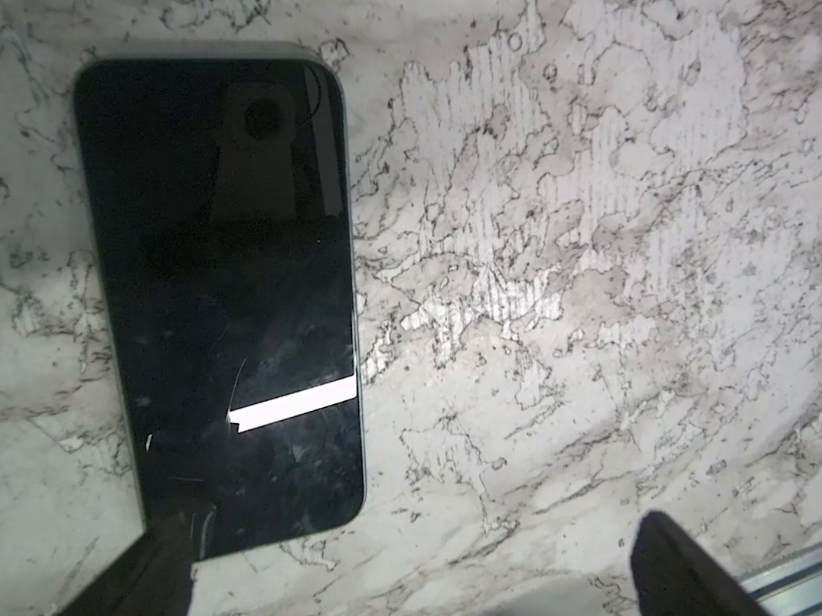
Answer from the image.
Prompt: The phone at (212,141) closer than 8 cm to the fingertips? Write 1 for yes and 0 for no.
Response: 0

